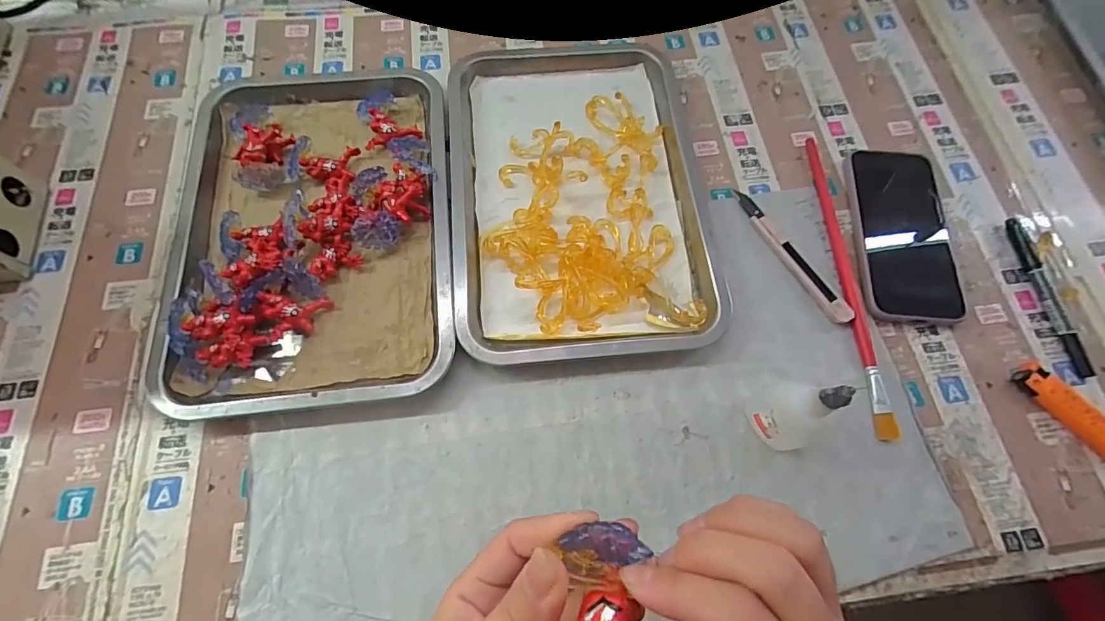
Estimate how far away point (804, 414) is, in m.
0.292
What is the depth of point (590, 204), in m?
0.400
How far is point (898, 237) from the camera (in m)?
0.402
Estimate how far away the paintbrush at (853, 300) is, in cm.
39.2
